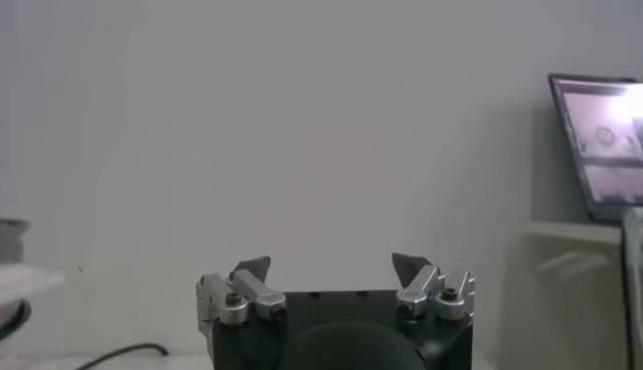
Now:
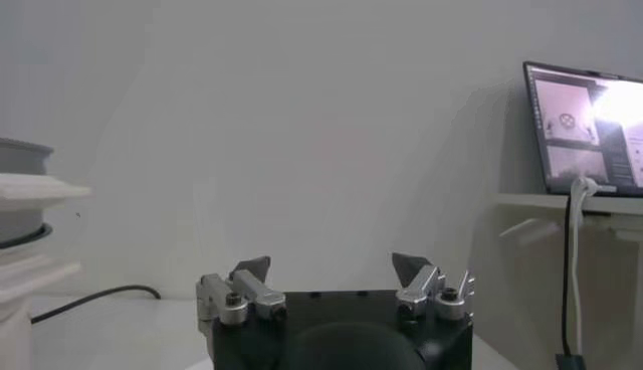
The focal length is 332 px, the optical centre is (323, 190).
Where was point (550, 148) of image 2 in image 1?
[588, 168]
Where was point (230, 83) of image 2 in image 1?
[233, 122]
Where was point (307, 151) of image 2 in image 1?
[318, 187]
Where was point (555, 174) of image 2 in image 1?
[597, 198]
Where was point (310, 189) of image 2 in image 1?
[324, 228]
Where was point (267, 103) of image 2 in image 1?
[273, 139]
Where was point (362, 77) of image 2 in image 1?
[372, 105]
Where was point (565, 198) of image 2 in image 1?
[616, 231]
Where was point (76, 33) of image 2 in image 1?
[76, 84]
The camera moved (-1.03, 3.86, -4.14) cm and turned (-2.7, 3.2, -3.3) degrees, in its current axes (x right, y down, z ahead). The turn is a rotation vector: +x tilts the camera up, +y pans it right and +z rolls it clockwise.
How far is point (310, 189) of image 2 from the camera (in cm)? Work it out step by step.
In image 1: (324, 228)
Lens distortion: small
Without the rotation = (324, 228) rotated by (2.7, -3.2, 3.3) degrees = (304, 212)
Shift in y = 212 - 189 = 23 px
Pixels from centre = 212 - 190 = 22 px
Depth = (focal length * move down - pixels from centre * move ahead) / shift = (332 * 3.86 - 22 * (-4.14)) / 23 = (1281.52 - (-91.08)) / 23 = 1372.6 / 23 = 59.7 cm
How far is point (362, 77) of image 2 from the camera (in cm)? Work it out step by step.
In image 1: (372, 105)
Lens distortion: small
Without the rotation = (372, 105) rotated by (2.7, -3.2, 3.3) degrees = (359, 91)
Shift in y = 91 - 77 = 14 px
Pixels from centre = 91 - 190 = -99 px
Depth = (focal length * move down - pixels from centre * move ahead) / shift = (332 * 3.86 - (-99) * (-4.14)) / 14 = (1281.52 - 409.86) / 14 = 871.66 / 14 = 62.3 cm
